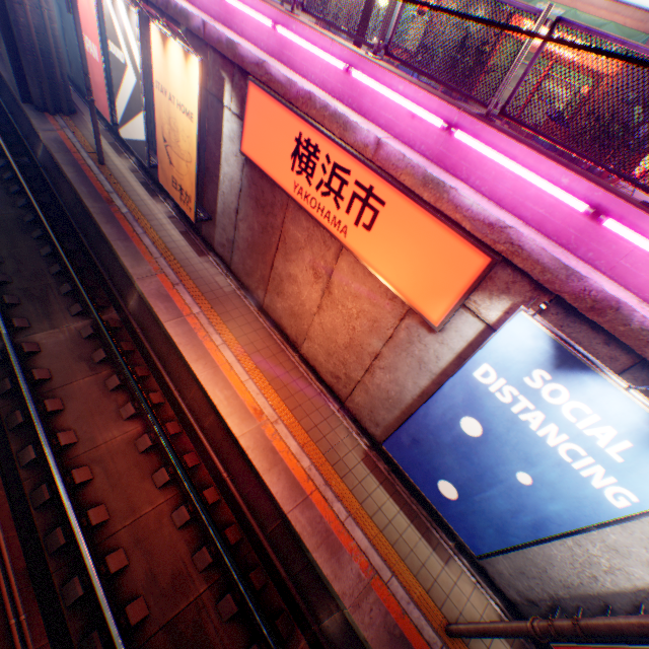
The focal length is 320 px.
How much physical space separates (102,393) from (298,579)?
21.9 feet

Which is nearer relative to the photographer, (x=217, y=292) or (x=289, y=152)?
(x=289, y=152)

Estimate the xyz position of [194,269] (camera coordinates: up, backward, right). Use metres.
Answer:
(1.88, -11.02, -4.43)

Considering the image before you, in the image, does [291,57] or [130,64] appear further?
[130,64]

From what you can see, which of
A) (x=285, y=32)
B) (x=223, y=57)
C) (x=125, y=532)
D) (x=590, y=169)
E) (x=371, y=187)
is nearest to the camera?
(x=371, y=187)

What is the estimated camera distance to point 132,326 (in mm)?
10484

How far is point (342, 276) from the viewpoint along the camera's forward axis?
7375 millimetres

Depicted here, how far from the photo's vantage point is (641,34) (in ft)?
32.9

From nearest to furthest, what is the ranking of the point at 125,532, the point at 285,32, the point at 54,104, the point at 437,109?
the point at 437,109
the point at 285,32
the point at 125,532
the point at 54,104

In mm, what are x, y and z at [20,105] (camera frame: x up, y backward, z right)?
(10275, -15258, -14280)

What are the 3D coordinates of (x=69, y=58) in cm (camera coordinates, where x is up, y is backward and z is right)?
(1360, -1658, -1303)

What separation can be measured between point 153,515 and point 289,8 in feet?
88.8

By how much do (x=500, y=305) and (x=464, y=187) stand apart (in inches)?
74.9

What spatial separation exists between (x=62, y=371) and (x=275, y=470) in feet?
20.9

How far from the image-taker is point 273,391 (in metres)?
8.79

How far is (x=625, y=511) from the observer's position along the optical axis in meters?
4.10

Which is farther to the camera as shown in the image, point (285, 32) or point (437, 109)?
point (285, 32)

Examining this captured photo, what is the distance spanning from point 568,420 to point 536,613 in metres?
5.11

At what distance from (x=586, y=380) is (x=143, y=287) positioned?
35.0ft

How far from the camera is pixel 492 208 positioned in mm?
4676

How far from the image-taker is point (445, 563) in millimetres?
7238

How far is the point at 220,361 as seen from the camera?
8.95m

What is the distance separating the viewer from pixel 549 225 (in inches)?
179
